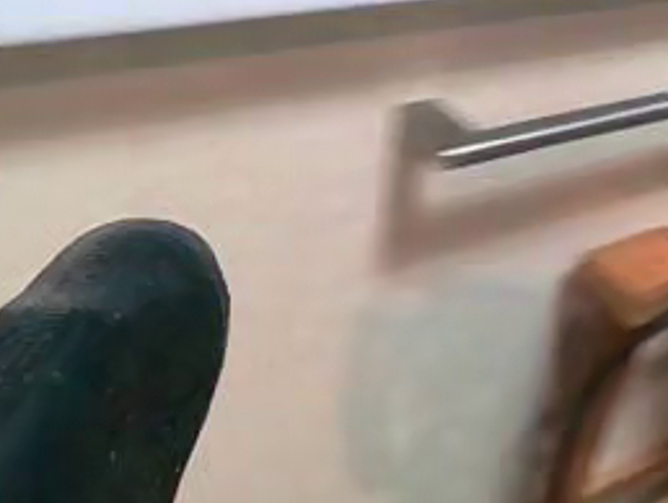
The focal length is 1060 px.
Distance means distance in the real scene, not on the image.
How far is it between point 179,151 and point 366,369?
140 mm

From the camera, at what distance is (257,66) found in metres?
0.307

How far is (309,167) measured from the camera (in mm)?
339

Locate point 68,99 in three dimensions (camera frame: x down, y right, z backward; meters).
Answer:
(-0.040, -0.068, -0.282)

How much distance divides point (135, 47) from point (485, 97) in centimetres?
12.8

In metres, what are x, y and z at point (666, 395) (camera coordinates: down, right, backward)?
(0.068, 0.156, -0.482)

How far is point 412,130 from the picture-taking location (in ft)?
1.149

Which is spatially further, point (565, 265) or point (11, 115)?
point (565, 265)

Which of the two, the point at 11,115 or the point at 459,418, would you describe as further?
the point at 459,418

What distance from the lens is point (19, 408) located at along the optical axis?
68 millimetres

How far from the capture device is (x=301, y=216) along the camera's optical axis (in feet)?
1.148

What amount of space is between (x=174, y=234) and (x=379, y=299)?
11.80 inches

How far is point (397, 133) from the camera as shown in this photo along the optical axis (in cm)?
34.9

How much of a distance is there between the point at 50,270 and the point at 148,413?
0.015 m

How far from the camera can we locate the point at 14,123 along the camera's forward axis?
277 mm

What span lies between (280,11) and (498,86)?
101 mm

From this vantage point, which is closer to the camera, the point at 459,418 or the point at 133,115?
the point at 133,115

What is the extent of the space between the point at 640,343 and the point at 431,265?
9.2 cm

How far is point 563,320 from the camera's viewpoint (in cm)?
45.8

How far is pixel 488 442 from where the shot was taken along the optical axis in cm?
48.4

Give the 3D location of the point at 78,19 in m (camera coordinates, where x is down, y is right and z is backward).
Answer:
(-0.056, -0.061, -0.259)
